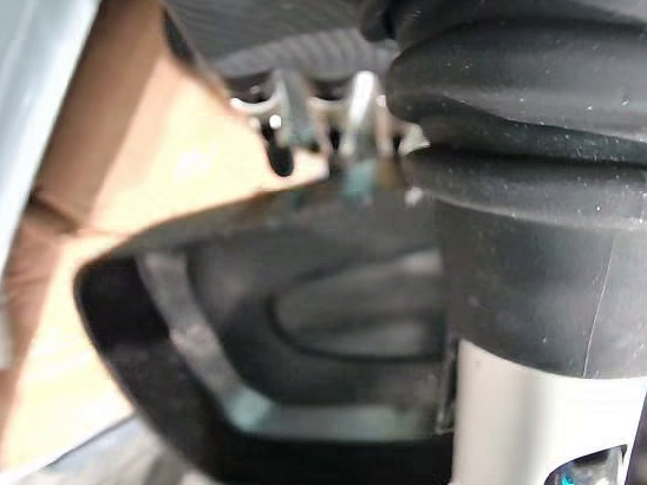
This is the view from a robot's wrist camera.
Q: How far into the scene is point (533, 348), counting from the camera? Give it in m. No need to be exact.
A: Approximately 0.08 m.
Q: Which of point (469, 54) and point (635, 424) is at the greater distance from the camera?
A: I'd go with point (635, 424).
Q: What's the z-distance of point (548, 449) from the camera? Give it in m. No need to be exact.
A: Looks like 0.09 m.
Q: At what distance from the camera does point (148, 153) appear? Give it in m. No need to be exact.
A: Estimated at 0.31 m.
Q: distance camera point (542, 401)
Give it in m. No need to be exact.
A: About 0.09 m.
